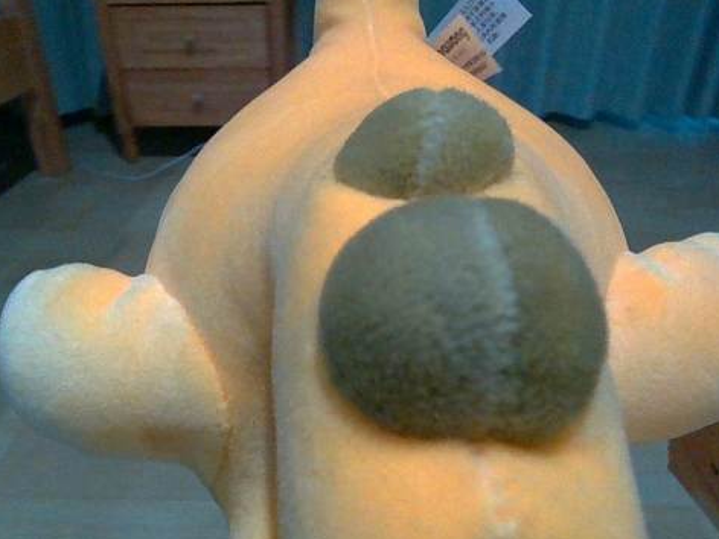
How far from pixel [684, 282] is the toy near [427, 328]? About 10.1 cm.
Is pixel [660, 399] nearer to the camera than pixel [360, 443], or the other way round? Pixel [360, 443].
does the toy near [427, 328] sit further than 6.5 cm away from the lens Nope.
